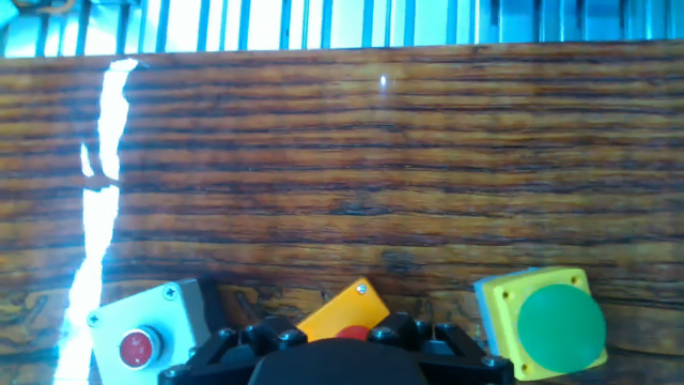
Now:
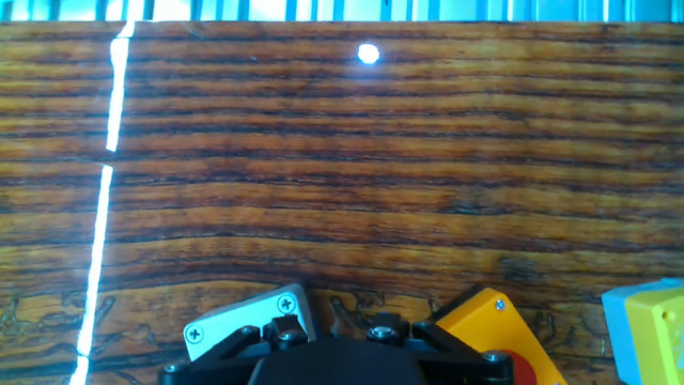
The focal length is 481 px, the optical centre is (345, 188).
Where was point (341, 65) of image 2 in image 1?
[244, 88]
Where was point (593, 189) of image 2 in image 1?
[465, 190]
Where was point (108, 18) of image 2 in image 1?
[45, 55]
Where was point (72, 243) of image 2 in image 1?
[12, 249]
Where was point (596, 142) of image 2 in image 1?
[467, 149]
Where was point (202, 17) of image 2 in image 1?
[125, 50]
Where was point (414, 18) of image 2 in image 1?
[308, 47]
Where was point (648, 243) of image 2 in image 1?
[515, 236]
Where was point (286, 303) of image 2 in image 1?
[171, 291]
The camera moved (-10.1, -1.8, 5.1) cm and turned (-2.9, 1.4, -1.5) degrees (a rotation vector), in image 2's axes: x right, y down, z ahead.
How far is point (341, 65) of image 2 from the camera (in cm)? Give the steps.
Same point in image 1: (244, 88)
Lens distortion: small
Corrected for the turn = (244, 88) rotated by (2.9, -1.4, 1.5) degrees = (233, 59)
Disparity in x = 233 - 341 = -108 px
Pixels from centre = 233 - 345 = -112 px
Depth = (focal length × move right - pixels from centre × move ahead) / disparity = (481 × (-10.1) - (-112) × 5.1) / (-108) = (-4858.1 - (-571.2)) / (-108) = -4286.9 / (-108) = 39.7 cm
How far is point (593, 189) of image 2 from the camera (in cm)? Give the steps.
Same point in image 1: (465, 190)
Lens distortion: small
Corrected for the turn = (465, 190) rotated by (2.9, -1.4, 1.5) degrees = (453, 169)
Disparity in x = 453 - 593 = -140 px
Pixels from centre = 453 - 345 = 108 px
Depth = (focal length × move right - pixels from centre × move ahead) / disparity = (481 × (-10.1) - 108 × 5.1) / (-140) = (-4858.1 - 550.8) / (-140) = -5408.9 / (-140) = 38.6 cm
